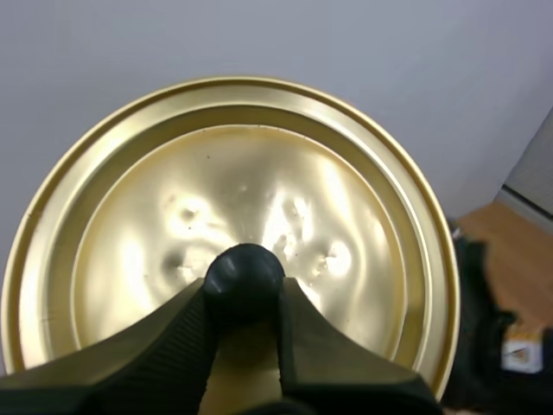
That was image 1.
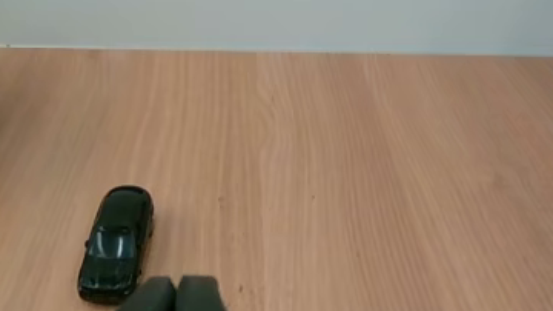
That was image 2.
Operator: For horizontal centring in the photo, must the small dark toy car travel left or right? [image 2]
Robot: right
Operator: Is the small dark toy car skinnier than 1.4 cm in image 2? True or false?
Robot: false
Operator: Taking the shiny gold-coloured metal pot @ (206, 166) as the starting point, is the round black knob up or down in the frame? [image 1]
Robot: down
